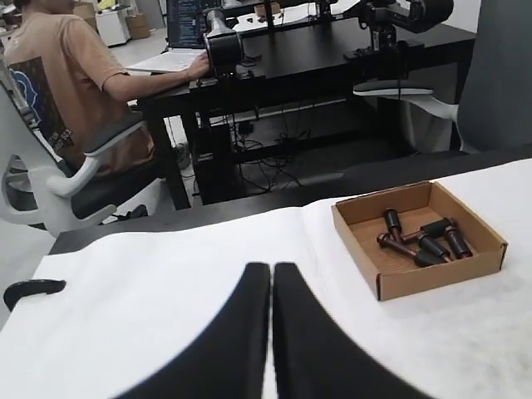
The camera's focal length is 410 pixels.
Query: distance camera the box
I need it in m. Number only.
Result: 0.453
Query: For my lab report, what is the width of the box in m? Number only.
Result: 0.161
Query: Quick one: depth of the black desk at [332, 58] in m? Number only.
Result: 1.453
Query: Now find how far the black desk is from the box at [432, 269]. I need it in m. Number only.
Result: 1.134
